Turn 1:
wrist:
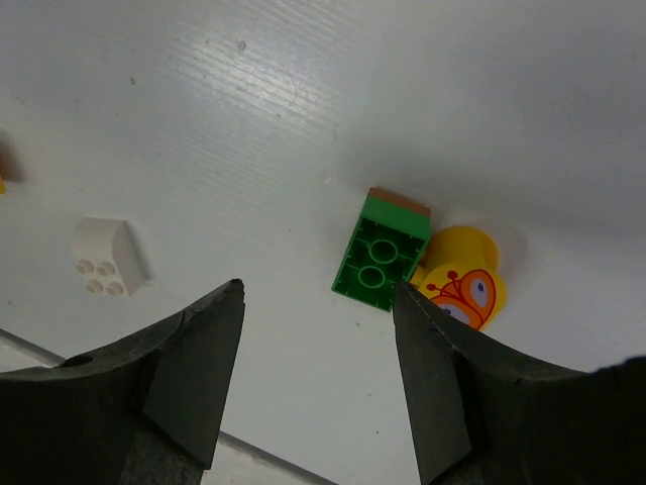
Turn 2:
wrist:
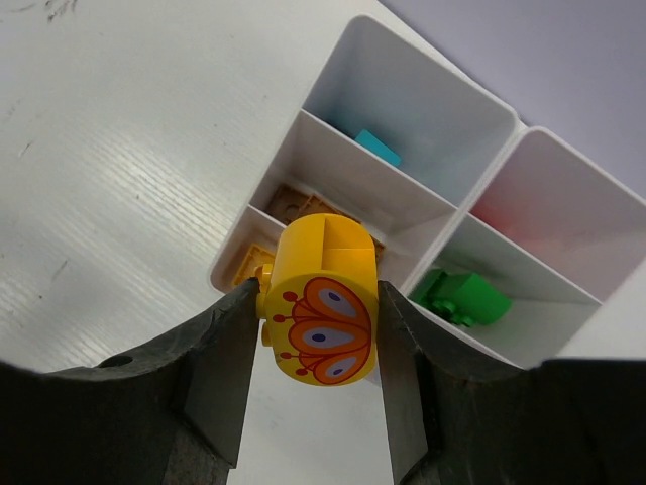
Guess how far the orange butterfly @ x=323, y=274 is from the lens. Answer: approximately 12.1 centimeters
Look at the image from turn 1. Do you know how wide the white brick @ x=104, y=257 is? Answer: approximately 3.9 centimeters
